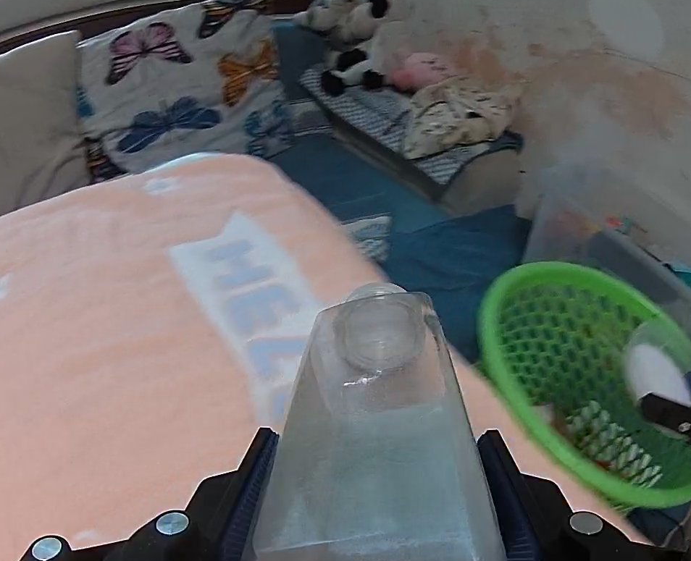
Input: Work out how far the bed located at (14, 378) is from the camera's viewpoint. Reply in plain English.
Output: I'd say 26.2 centimeters.
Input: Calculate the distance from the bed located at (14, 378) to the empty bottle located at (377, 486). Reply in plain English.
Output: Around 31.4 centimeters, point to point.
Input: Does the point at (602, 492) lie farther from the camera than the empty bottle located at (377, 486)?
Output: yep
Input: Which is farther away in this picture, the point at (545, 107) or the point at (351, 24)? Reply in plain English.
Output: I think the point at (351, 24).
